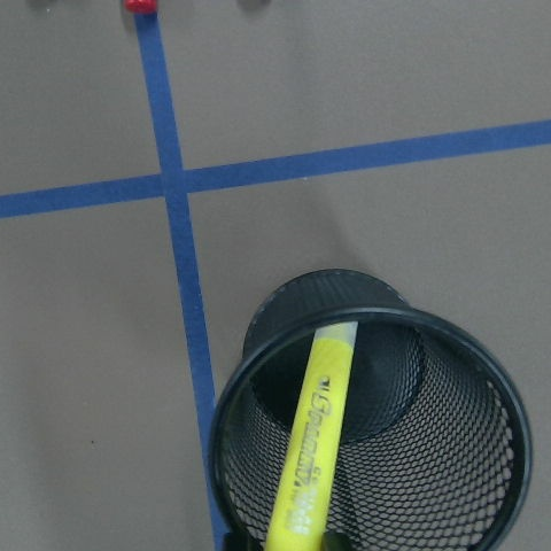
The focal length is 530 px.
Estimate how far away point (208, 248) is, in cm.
23.8
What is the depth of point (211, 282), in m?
0.24
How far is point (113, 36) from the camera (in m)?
0.23
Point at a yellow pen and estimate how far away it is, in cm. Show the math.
Position in the image: (316, 435)
Endpoints: (291, 432), (339, 441)
Apparent size = √((339 - 291)² + (441 - 432)²) = 49 px
True size ≈ 1.5 cm
Distance from the camera = focal length · true size / apparent size = 530 · 1.5 / 49 = 16.2 cm
